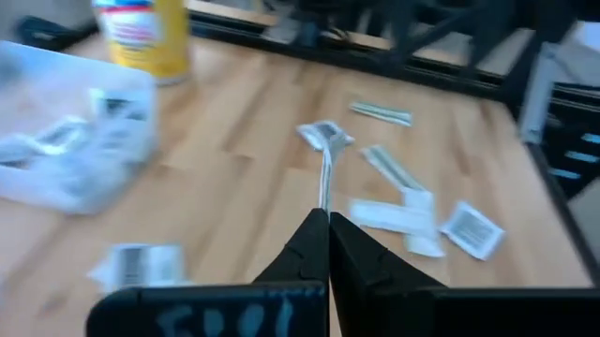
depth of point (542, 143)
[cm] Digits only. 54.6
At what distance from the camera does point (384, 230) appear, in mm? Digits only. 304
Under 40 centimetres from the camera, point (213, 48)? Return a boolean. false
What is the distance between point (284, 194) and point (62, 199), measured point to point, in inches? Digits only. 8.1
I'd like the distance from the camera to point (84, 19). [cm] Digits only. 51.9
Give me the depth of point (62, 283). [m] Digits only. 0.232
